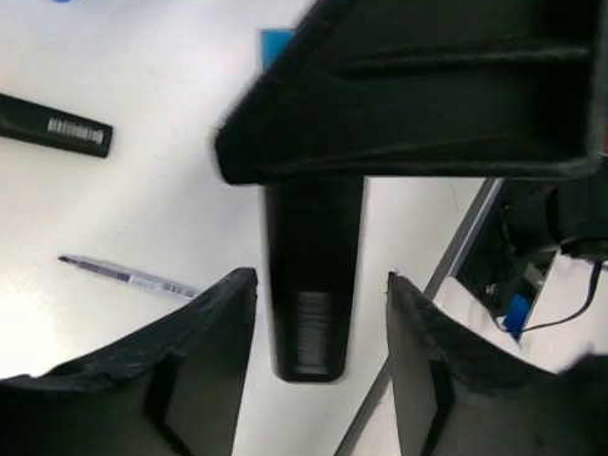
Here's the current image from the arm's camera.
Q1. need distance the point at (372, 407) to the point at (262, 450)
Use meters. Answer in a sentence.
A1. As the crow flies, the point at (372, 407) to the point at (262, 450) is 0.100 m.

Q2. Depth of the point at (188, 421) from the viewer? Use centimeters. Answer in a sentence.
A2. The point at (188, 421) sits 8.7 cm from the camera.

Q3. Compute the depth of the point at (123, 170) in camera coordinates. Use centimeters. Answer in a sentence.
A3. The depth of the point at (123, 170) is 35.6 cm.

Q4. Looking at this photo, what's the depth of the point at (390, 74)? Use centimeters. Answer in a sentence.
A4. The range from the camera to the point at (390, 74) is 9.8 cm.

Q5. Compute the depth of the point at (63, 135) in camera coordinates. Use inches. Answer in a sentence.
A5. In this image, the depth of the point at (63, 135) is roughly 13.0 in.

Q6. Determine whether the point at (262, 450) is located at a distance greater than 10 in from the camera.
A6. Yes.

